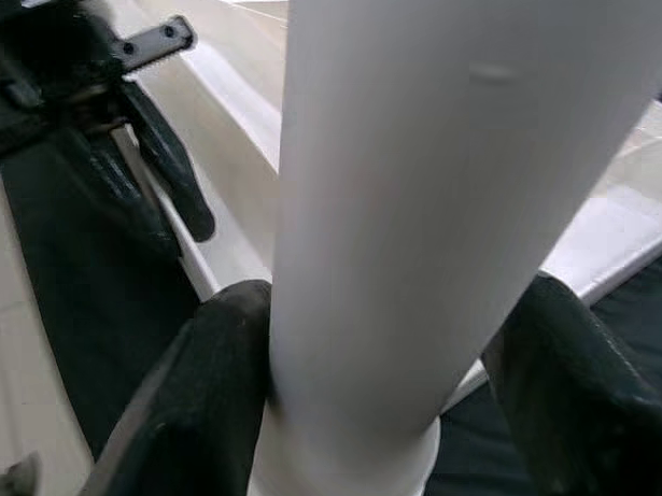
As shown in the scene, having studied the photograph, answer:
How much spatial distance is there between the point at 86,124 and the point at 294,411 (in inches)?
6.30

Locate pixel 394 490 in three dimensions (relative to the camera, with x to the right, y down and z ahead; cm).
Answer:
(1.3, 5.0, 8.9)

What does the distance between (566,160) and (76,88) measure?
7.23 inches

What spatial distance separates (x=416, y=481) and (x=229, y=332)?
56 millimetres

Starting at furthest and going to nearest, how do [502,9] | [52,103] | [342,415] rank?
1. [52,103]
2. [342,415]
3. [502,9]

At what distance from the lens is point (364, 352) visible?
0.06 meters

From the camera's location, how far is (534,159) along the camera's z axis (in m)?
0.06

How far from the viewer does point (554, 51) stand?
0.05 m

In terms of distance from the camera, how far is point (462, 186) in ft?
0.20

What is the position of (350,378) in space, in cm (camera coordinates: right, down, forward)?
(0.3, 2.0, 6.5)

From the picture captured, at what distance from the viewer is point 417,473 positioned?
3.58 inches

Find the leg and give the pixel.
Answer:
(439, 207)

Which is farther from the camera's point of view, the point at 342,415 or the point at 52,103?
the point at 52,103

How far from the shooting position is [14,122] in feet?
0.55

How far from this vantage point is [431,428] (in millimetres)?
82

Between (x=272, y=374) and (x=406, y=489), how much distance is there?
0.04 metres

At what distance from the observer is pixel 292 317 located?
6.4cm

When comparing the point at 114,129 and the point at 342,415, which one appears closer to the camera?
the point at 342,415
